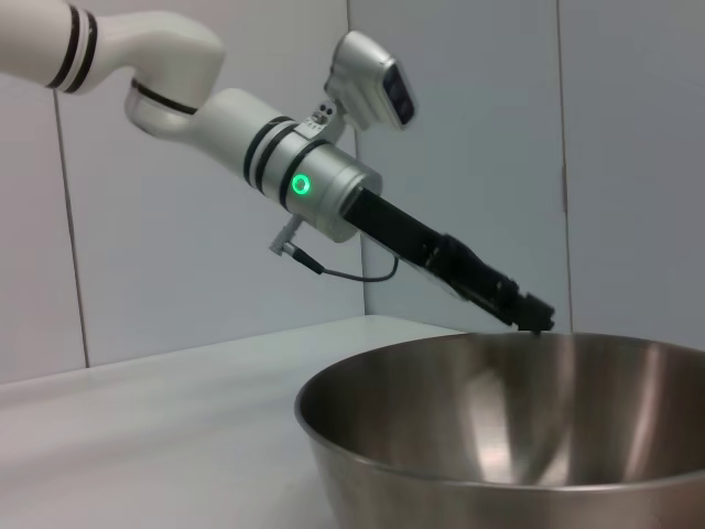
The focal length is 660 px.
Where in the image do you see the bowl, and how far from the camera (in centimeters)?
[496, 418], 40.0 centimeters

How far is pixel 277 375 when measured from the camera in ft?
2.379

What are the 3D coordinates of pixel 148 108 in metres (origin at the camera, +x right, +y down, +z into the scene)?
(-0.161, -0.120, 0.511)

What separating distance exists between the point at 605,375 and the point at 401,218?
0.166 metres

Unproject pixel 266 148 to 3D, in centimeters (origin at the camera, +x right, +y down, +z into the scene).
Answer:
(-6.8, -8.6, 48.4)

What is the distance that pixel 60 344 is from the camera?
796mm

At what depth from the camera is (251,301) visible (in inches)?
36.39

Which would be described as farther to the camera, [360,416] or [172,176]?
[172,176]

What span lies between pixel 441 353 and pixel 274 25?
63.9 cm

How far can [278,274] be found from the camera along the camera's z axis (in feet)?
3.093

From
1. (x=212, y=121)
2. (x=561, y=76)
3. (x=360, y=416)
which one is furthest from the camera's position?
(x=561, y=76)

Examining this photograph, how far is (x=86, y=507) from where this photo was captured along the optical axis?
430 mm

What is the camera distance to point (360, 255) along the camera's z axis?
1017 millimetres

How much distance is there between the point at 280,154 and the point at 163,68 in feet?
0.355

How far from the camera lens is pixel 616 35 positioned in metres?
0.622

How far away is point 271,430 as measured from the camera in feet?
1.810

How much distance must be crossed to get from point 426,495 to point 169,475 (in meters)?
0.300

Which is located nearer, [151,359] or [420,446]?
[420,446]
